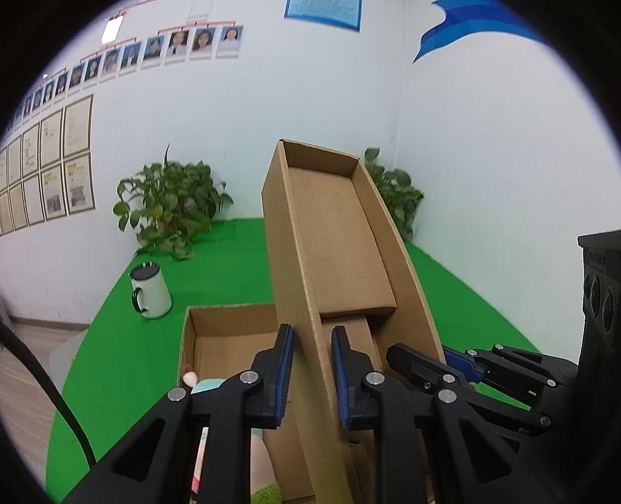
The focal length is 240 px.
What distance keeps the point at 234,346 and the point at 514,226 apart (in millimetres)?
862

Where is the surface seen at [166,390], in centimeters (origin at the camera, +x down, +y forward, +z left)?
(21.0, 31.2, 25.2)

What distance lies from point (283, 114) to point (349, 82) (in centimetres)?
41.0

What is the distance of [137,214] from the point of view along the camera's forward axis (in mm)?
762

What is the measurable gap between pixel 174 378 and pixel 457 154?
44.44 inches

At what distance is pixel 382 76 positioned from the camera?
3.231 ft

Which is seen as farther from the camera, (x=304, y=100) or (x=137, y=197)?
(x=304, y=100)

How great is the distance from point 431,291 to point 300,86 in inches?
44.05

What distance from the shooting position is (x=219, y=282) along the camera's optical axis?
627mm

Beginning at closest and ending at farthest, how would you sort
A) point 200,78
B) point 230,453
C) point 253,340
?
point 230,453, point 253,340, point 200,78

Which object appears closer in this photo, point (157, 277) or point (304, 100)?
point (157, 277)

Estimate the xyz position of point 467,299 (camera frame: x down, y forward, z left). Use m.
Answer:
(0.103, 0.669, -0.512)

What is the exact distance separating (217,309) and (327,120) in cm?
109.4

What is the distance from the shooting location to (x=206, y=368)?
1.210ft

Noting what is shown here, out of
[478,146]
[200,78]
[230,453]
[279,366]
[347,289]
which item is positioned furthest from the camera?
[200,78]

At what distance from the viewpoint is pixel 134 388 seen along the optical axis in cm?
29.2

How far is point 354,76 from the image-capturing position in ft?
3.164

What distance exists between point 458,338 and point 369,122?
117.0 cm

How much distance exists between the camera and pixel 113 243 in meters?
0.997

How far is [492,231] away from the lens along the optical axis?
65.2 cm

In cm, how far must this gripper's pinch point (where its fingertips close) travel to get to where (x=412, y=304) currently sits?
6.7

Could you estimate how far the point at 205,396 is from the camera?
0.219 ft

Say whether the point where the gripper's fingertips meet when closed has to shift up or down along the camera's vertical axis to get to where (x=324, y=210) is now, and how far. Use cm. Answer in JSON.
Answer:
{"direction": "up", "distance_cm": 8.0}

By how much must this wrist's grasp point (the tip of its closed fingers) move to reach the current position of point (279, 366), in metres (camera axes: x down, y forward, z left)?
(0.003, -0.045, 0.013)

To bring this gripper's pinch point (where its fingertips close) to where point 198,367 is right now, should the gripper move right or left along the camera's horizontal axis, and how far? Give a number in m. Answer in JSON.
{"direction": "left", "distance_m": 0.206}

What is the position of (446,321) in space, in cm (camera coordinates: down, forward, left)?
(14.5, 55.8, -35.9)

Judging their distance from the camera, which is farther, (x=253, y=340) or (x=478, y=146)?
(x=478, y=146)
